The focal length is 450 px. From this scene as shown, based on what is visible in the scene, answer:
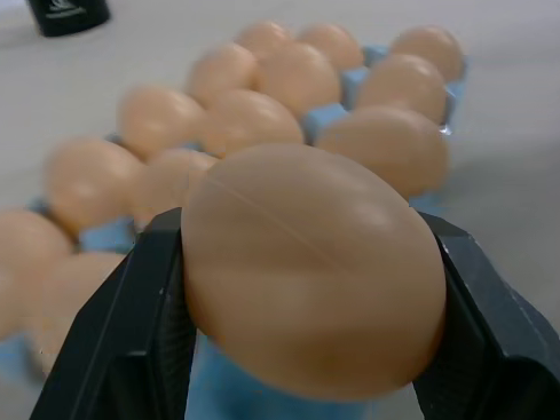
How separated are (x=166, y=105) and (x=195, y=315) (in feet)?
0.42

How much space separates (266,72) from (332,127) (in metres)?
0.05

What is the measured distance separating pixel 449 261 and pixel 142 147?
141 millimetres

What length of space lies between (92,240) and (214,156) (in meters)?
0.05

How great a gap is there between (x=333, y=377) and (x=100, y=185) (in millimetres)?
120

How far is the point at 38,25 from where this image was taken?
0.45 metres

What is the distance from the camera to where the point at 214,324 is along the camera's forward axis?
7.5 centimetres

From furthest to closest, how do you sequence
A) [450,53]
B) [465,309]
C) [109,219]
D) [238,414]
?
[450,53] > [109,219] > [238,414] > [465,309]

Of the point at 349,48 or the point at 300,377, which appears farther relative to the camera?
the point at 349,48

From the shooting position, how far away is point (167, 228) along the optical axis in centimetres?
8.1

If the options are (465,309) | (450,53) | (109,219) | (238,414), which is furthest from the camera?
(450,53)

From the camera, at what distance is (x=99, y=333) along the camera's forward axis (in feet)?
0.21

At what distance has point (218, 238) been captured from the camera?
7.5 cm

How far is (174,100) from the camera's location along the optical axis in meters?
0.19

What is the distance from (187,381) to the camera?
8.1cm

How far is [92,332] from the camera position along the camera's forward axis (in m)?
0.06

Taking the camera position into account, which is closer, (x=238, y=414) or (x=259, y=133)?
(x=238, y=414)

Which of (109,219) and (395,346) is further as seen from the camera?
(109,219)

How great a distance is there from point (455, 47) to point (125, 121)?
0.16 m

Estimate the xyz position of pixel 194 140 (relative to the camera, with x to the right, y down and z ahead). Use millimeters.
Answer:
(-35, -29, 184)

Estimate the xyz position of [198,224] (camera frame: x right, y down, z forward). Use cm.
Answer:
(-1.4, 0.2, 7.7)

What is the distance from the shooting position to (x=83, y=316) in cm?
6.6

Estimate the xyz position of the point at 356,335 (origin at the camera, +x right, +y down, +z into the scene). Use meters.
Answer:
(0.011, 0.019, 0.068)
